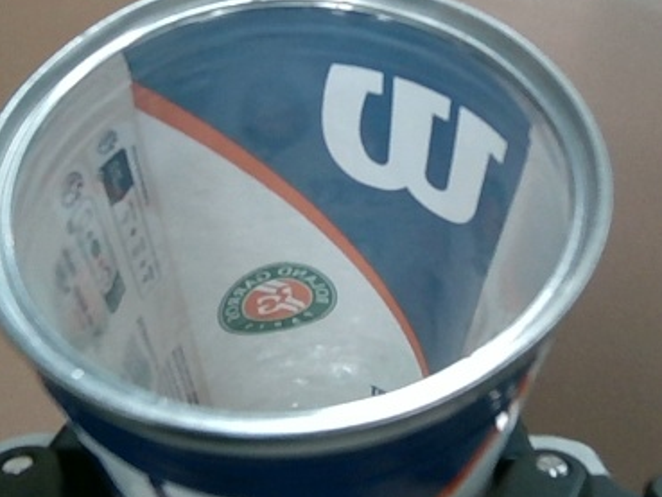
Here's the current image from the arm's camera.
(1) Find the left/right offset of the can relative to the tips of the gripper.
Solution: 0.3 cm to the left
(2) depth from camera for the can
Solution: roughly 15.9 cm
